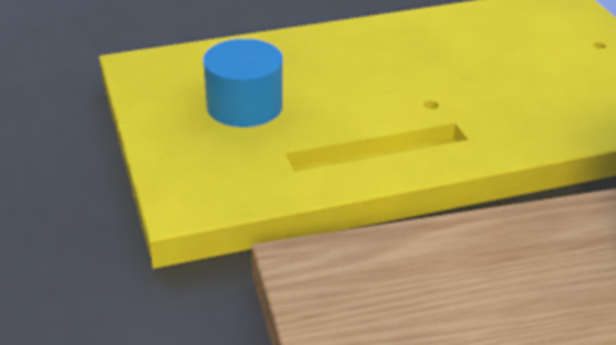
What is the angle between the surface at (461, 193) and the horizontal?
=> 90 deg
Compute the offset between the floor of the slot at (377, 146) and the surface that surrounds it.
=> 0.2 inches
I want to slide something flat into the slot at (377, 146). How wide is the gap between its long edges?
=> 0.3 inches
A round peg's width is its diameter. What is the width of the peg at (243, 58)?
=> 0.9 inches
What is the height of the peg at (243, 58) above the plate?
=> 0.6 inches
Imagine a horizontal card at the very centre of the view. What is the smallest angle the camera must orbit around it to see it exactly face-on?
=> 52 deg
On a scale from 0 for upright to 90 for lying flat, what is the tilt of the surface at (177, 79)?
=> 90 deg
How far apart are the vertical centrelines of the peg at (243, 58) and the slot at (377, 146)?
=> 1.7 inches
